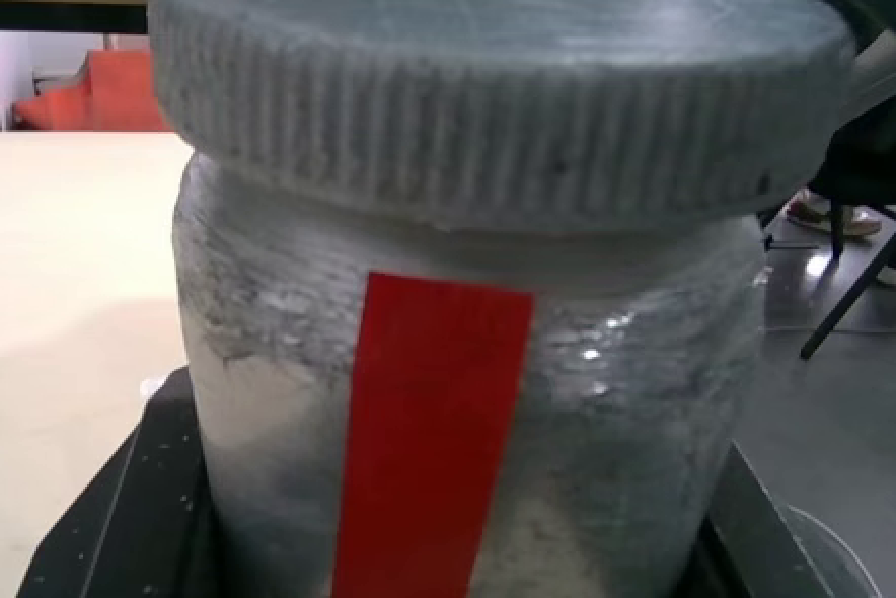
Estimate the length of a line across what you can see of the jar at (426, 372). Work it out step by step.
True size ≈ 4.3 cm
Edge pixels: (191, 372), (751, 372)
Size in pixels = 751 - 191 = 560 px
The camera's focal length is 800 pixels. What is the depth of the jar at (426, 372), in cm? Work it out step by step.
Distance from the camera = focal length · true size / size in pixels = 800 · 4.3 / 560 = 6.1 cm
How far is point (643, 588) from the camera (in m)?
0.062
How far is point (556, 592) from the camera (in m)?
0.060
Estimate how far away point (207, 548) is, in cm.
6.5
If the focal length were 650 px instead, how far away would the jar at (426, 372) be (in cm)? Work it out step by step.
Distance from the camera = focal length · true size / size in pixels = 650 · 4.3 / 560 = 5.0 cm
